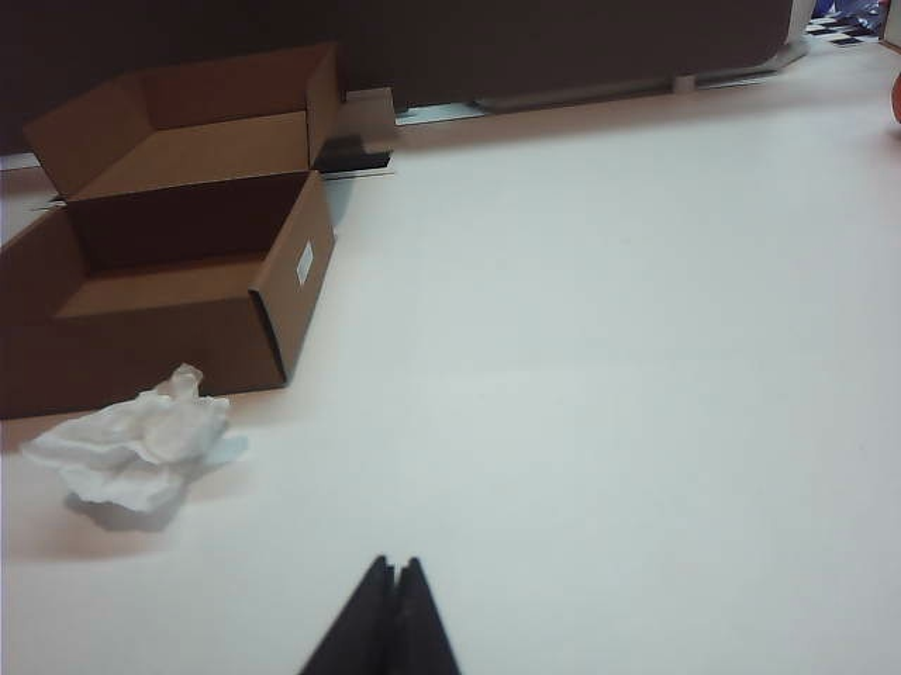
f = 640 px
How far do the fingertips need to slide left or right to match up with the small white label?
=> Left: 9.7 cm.
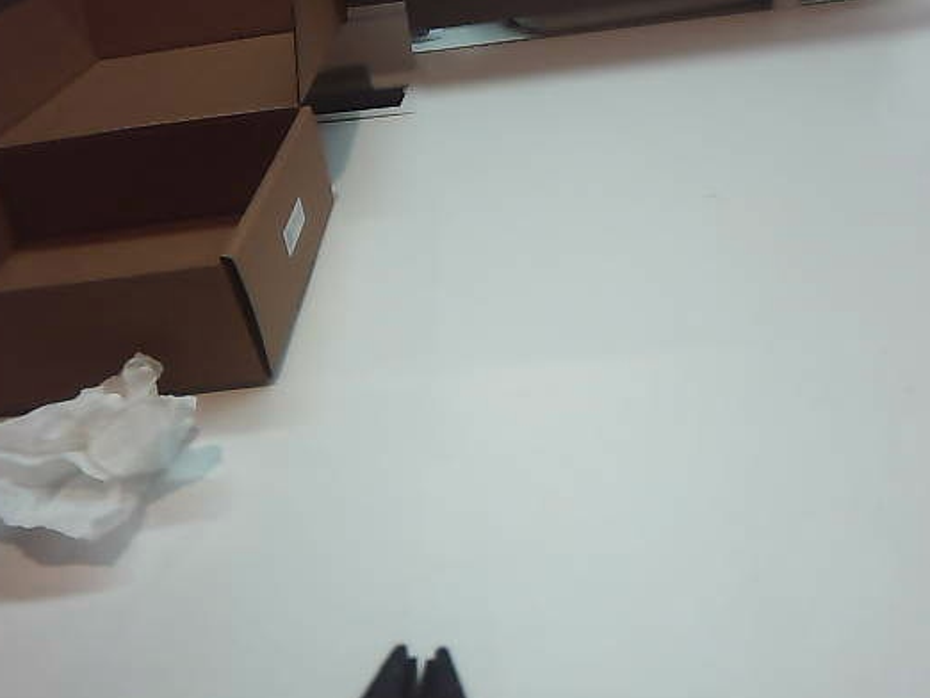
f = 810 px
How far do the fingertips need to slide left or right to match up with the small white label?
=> Left: 10.0 cm.
